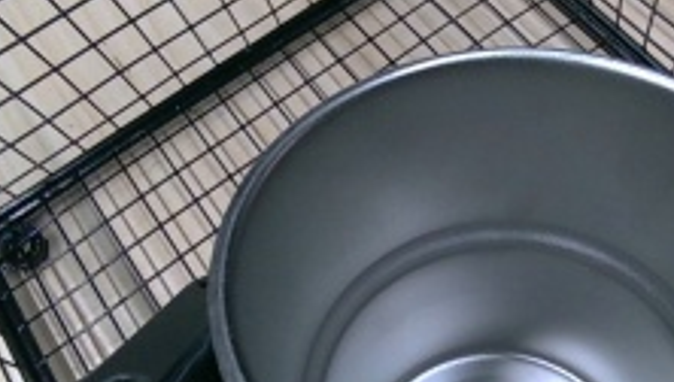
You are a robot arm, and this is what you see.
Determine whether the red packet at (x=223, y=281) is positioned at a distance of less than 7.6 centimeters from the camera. Red packet not visible
Give a pixel on the steel cup, and its distance along the optical axis in centimetres. (x=538, y=341), 12.5 centimeters
Assess if the point at (x=469, y=83) is at a larger distance from the camera than the point at (x=426, y=1). No
